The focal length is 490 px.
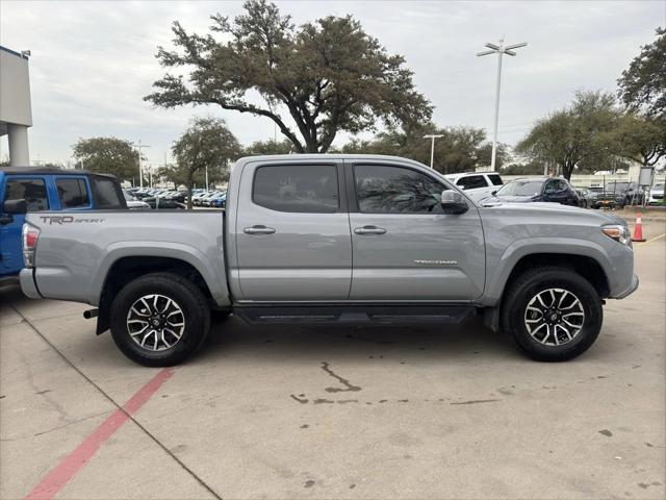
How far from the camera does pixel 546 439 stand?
3.17m

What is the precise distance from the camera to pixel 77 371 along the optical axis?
4.50 m

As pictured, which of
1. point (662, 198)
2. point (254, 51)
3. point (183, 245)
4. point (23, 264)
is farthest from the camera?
point (662, 198)

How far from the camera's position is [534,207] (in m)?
4.52

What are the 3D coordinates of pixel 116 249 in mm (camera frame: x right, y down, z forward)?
(-1902, -5, 4301)

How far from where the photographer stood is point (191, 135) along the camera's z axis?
118 ft

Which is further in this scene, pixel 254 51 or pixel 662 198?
pixel 662 198

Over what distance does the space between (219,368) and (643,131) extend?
2999cm

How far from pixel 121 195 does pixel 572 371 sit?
766 centimetres

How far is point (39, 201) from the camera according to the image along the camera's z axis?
7.11 meters

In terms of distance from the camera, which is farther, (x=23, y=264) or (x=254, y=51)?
(x=254, y=51)

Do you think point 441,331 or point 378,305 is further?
point 441,331

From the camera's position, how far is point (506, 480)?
2738 mm

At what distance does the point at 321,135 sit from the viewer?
33688mm

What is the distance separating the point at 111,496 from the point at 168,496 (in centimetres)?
30

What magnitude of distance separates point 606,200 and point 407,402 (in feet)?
103

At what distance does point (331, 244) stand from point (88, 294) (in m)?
2.22

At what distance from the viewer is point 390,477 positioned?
278cm

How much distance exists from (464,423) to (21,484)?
274 centimetres

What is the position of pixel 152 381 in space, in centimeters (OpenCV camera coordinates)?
(-155, 113, 421)

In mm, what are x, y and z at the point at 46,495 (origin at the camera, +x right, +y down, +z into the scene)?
(-1561, 1334, 2670)

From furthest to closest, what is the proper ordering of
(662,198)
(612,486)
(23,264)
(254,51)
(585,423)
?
(662,198)
(254,51)
(23,264)
(585,423)
(612,486)

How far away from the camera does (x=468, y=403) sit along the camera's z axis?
3.69 meters
